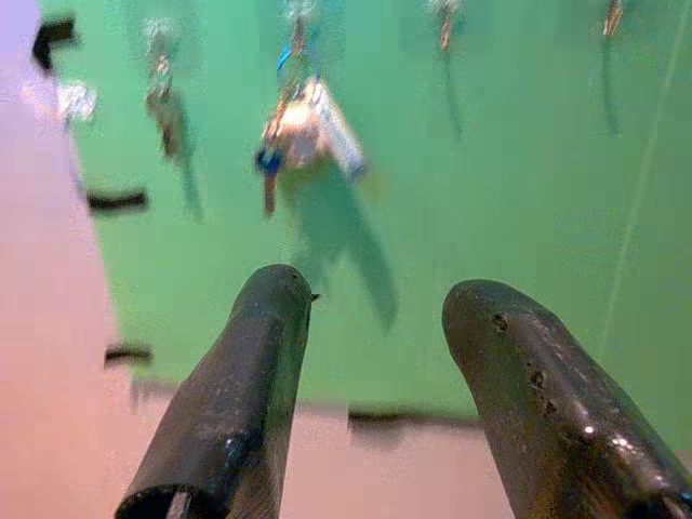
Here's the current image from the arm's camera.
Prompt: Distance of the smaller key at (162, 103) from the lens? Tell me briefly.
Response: Depth: 300 mm.

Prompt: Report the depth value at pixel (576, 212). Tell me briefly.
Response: 276 mm.

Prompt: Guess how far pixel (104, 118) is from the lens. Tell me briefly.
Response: Pixel (104, 118) sits about 313 mm away.

